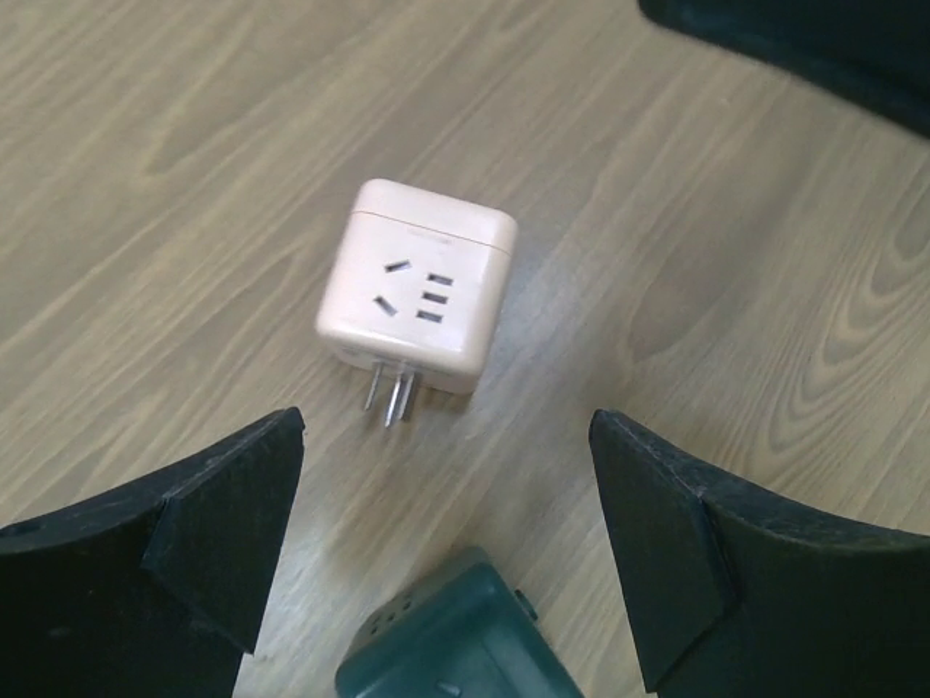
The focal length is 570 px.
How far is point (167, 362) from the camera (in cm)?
22.9
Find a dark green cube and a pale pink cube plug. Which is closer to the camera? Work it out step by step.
Dark green cube: at (455, 647), depth ≈ 16.0 cm
Pale pink cube plug: at (422, 288), depth ≈ 18.2 cm
Comparison: 16.0 < 18.2
Answer: dark green cube
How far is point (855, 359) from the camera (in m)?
0.245
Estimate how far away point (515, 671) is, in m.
0.160
